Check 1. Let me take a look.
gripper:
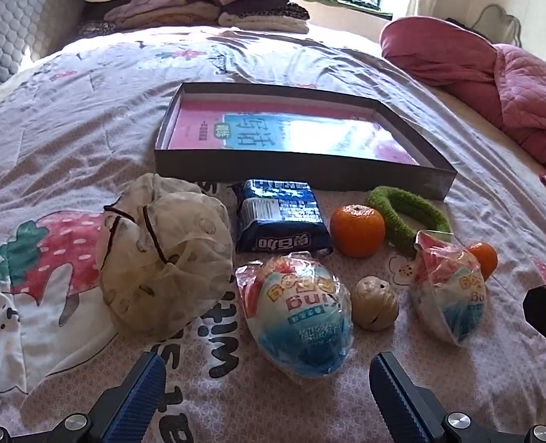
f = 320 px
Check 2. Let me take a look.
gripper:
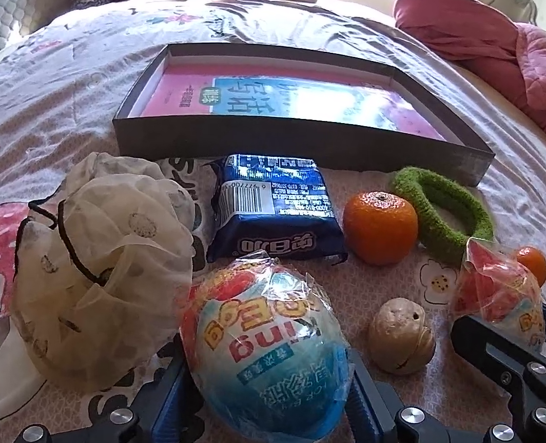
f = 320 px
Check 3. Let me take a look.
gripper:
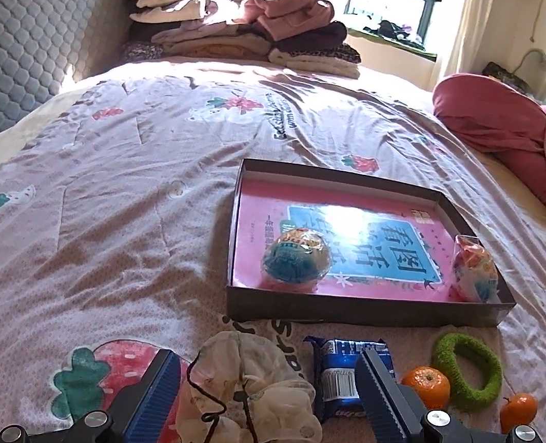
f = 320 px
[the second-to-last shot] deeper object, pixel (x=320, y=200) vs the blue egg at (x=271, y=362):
pixel (x=320, y=200)
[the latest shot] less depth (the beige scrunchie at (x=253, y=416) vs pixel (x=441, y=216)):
the beige scrunchie at (x=253, y=416)
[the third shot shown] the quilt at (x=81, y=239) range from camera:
275mm
